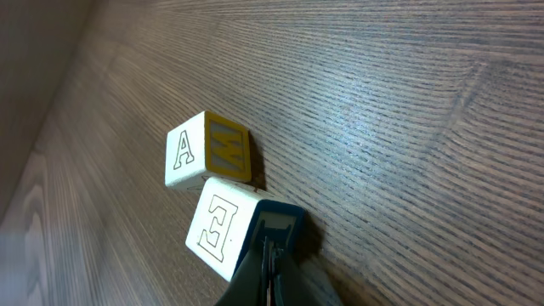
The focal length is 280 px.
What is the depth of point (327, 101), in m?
0.121
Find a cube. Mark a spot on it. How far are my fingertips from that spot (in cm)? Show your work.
Where the fingertips would meet: pixel (268, 253), depth ≈ 9.5 cm
Cube: pixel (208, 141), depth ≈ 12.2 cm
Ahead = object depth - fingertip depth = 12.2 - 9.5 = 2.7 cm
Right of the fingertips ≈ -2.7 cm
Down from the fingertips ≈ -4.0 cm
Straight-line distance = √(ahead² + right² + down²) = √(2.7² + (-2.7)² + (-4.0)²) = 5.5 cm
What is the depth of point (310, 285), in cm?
10.5
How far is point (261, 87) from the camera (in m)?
0.151
